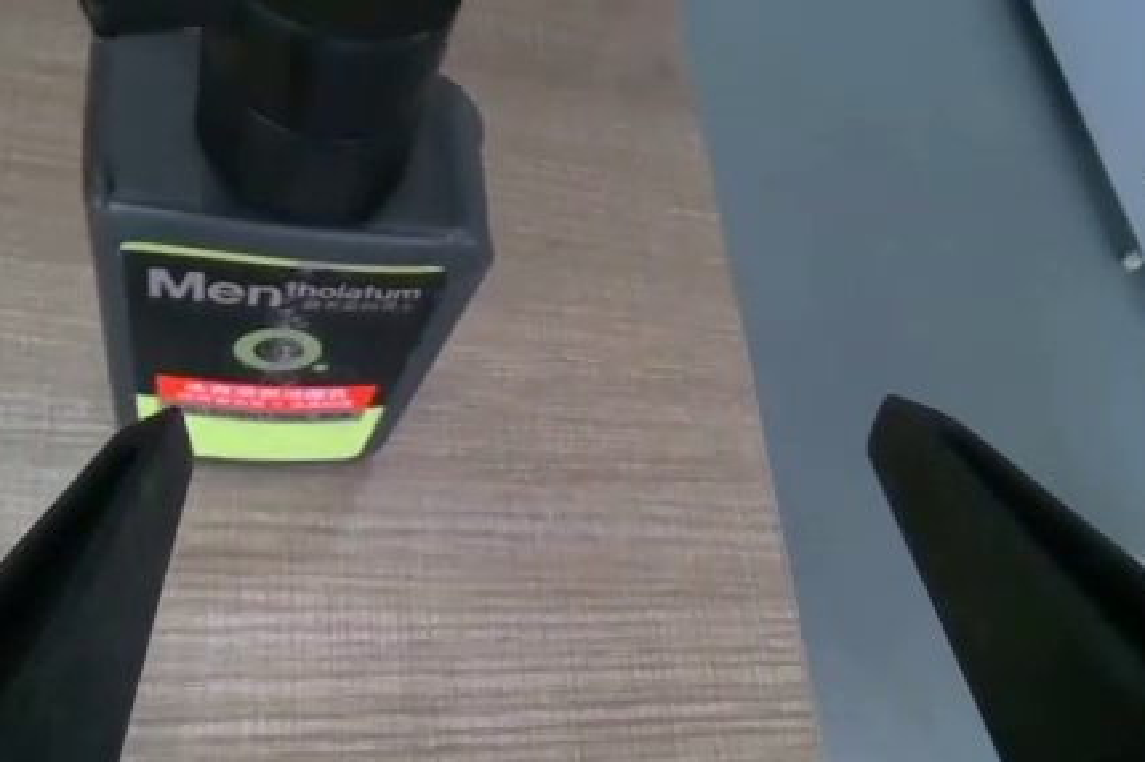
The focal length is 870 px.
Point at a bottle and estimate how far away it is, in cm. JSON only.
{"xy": [286, 134], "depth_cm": 11.8}
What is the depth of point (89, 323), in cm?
22.6
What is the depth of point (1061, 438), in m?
1.346
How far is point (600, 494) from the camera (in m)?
0.255
